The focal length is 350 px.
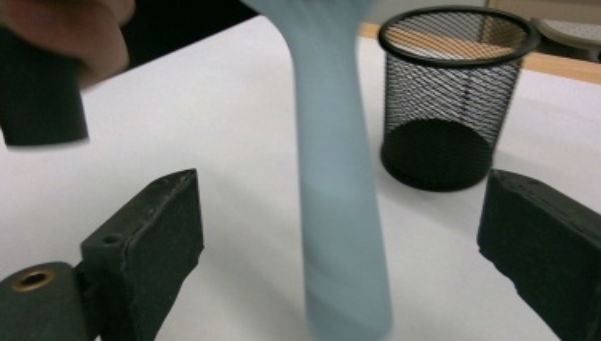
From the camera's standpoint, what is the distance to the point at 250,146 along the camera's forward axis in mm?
308

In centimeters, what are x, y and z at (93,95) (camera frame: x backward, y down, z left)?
(-43.1, -9.3, 25.5)

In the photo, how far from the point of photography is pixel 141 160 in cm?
31.1

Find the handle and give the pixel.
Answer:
(342, 213)

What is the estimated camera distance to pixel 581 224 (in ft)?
0.213

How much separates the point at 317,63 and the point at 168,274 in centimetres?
7.8

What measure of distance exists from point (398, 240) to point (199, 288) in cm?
12.3

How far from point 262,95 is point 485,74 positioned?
24.3 centimetres

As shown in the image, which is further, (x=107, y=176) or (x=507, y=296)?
(x=107, y=176)

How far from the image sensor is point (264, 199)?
0.256 m

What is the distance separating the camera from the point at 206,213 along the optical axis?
25.2cm

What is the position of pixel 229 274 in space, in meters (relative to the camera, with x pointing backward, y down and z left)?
(-0.211, 0.063, 0.043)

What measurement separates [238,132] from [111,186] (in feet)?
0.382

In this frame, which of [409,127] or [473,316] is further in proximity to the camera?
[409,127]

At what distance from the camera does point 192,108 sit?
375mm

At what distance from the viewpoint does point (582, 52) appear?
153.7cm

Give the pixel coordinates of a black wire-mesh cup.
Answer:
(451,100)

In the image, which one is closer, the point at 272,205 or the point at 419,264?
the point at 419,264

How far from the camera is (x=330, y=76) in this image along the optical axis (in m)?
0.116
